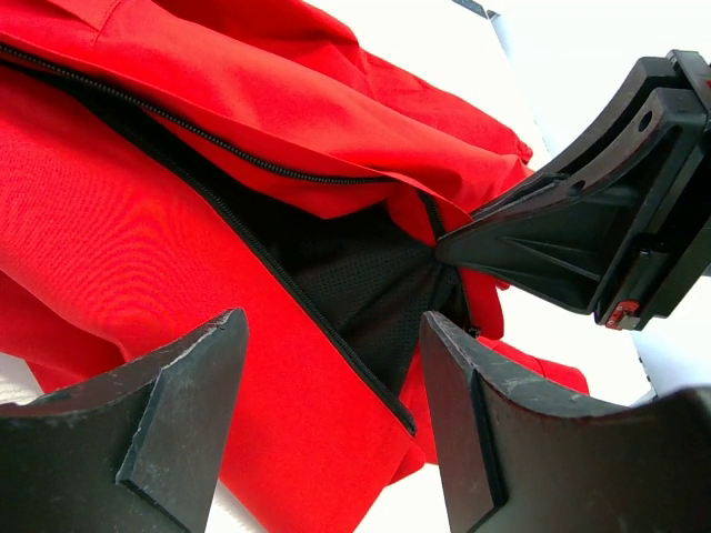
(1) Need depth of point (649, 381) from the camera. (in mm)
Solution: Depth: 681 millimeters.
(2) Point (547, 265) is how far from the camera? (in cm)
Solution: It's roughly 21.0 centimeters from the lens.
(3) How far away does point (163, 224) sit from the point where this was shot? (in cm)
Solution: Maybe 19.6 centimeters.
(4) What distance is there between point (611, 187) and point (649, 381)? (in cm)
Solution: The distance is about 67.0 centimeters.
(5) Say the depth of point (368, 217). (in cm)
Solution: I'd estimate 25.7 centimeters.
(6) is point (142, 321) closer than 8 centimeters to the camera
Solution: no
